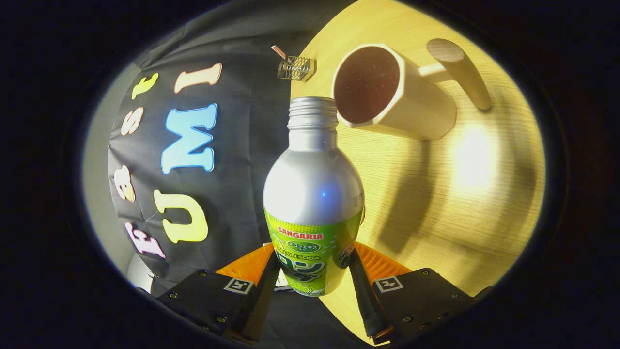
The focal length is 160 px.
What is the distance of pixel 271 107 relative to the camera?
623 mm

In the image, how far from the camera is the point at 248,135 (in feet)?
1.986

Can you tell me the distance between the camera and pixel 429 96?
68 mm

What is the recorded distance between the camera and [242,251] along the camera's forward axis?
63.3 cm

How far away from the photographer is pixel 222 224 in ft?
1.946

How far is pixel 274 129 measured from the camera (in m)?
0.640

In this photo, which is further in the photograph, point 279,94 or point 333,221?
point 279,94

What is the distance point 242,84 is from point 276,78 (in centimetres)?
16.9

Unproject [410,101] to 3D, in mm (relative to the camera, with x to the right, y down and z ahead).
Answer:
(55, -53, 69)

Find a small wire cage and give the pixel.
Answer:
(295, 67)

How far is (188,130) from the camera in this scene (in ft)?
1.643

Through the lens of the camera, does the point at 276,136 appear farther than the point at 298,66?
Yes

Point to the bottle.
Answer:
[312,203]

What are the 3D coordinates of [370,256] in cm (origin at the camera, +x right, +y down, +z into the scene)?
(4.4, 6.8, 10.6)

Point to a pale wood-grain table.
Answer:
(465, 203)

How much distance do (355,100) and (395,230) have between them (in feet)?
0.679

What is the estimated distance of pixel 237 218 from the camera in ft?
2.025

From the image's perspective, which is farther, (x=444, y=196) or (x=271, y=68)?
(x=271, y=68)

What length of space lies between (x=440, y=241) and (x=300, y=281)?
0.169 meters

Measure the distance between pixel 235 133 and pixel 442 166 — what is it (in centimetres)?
69.0
